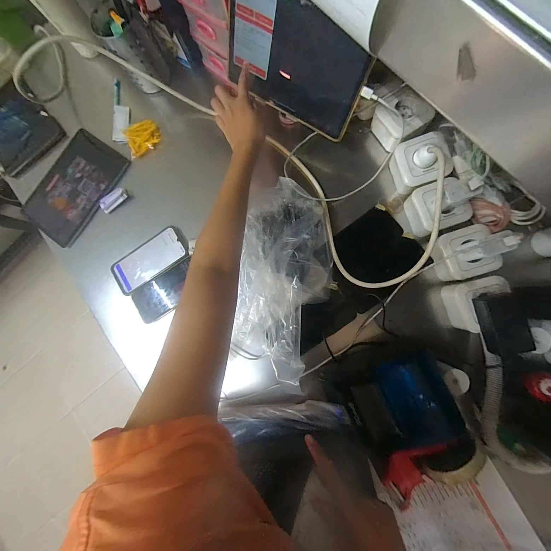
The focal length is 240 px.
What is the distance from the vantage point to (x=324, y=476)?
297mm

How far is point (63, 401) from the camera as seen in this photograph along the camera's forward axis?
1.440 metres

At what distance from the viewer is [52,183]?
0.564 meters

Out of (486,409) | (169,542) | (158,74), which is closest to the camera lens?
(169,542)

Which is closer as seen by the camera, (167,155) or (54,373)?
(167,155)

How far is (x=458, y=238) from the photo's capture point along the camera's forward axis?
1.294 ft

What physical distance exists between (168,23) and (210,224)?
46.1 centimetres

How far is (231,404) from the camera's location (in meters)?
0.457

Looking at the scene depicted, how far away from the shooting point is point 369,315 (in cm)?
45.5

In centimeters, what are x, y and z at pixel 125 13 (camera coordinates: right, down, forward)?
(-29.7, -51.7, 47.2)

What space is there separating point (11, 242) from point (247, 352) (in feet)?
5.375

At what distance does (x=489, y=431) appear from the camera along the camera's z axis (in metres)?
0.378

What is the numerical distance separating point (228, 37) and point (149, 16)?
16.5 centimetres

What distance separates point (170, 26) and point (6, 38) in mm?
576

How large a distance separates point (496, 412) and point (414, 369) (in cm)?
14.7

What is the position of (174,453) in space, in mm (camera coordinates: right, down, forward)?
(-68, 120, 161)

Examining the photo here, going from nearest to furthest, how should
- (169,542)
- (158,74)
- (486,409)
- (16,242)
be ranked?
(169,542), (486,409), (158,74), (16,242)

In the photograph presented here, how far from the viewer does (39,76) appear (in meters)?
0.654

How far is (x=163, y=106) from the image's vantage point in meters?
0.555

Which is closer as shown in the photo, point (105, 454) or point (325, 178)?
point (105, 454)

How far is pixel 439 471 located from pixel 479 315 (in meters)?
0.244

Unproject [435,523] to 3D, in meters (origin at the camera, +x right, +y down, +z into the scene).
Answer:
(0.270, 0.419, 0.402)

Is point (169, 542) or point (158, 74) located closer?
point (169, 542)
